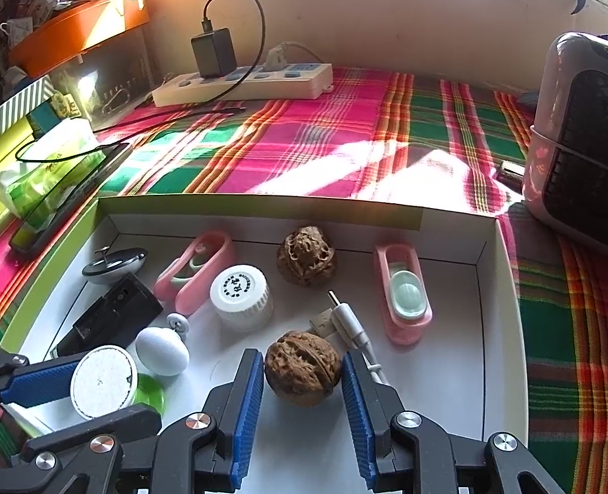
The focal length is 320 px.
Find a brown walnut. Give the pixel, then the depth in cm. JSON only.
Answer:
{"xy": [301, 365], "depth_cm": 11.0}

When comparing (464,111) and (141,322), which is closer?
(141,322)

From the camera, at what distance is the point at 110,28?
1.152 ft

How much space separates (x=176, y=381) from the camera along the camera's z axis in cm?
13.3

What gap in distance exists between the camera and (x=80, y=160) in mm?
304

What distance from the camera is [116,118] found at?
436 mm

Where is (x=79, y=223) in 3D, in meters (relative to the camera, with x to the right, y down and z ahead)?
(-0.145, -0.019, 0.174)

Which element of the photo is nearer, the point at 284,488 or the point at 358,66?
the point at 284,488

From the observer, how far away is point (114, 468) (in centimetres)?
5.3

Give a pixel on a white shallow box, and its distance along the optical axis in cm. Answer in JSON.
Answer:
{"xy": [498, 287], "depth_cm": 12.1}

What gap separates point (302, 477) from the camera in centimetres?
10.0

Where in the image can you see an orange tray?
(80, 28)

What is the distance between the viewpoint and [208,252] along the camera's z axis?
0.167 m

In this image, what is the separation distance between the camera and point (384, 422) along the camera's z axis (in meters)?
0.074

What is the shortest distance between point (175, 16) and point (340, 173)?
0.481m

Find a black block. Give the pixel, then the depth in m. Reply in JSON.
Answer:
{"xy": [112, 315], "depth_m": 0.137}

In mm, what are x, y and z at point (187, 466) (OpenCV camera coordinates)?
(-26, 49, 57)

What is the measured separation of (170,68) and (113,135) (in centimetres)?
23.1

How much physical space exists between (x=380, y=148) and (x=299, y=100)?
0.141 metres

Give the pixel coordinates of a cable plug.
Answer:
(348,325)

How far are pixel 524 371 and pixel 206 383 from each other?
12.9 cm

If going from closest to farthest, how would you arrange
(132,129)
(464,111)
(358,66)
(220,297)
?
(220,297) < (464,111) < (132,129) < (358,66)

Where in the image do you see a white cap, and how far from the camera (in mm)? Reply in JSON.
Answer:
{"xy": [242, 294], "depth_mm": 140}
